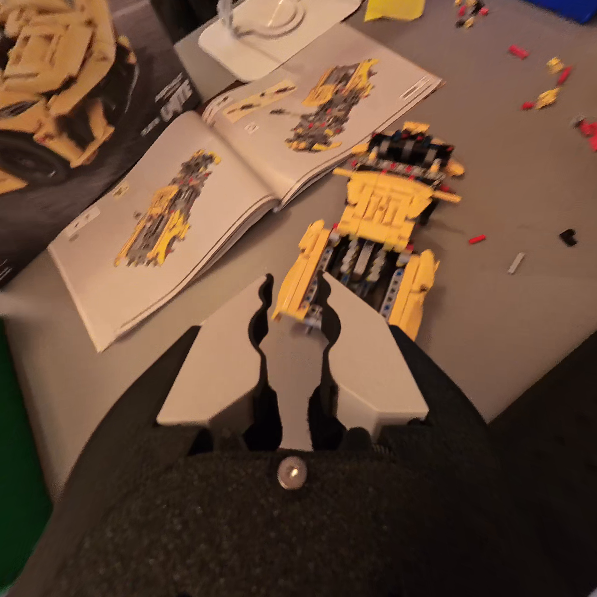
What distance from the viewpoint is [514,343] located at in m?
0.223

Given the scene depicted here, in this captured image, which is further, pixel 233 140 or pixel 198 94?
pixel 198 94

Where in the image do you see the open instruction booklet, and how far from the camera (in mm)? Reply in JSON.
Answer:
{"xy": [200, 206], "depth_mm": 296}

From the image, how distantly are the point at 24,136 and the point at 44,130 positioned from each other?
0.019m

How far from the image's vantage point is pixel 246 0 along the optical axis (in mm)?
413

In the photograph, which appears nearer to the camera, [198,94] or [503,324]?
[503,324]

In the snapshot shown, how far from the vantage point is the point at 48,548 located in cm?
4.3

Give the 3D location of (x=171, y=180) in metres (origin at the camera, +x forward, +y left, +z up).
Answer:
(0.317, 0.160, 0.150)

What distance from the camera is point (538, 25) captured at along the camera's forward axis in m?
0.316

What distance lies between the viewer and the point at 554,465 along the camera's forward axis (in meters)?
0.180

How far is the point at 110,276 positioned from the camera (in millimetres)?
305

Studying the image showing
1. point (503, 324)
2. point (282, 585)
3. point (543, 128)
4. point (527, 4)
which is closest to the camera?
point (282, 585)

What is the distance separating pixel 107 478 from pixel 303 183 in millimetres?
293

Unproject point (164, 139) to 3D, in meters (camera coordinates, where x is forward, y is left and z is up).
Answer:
(0.326, 0.175, 0.206)

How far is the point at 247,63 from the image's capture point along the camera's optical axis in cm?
37.4

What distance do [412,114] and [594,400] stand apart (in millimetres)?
335

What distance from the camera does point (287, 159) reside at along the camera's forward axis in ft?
0.979

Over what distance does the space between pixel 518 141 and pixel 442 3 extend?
0.256 meters
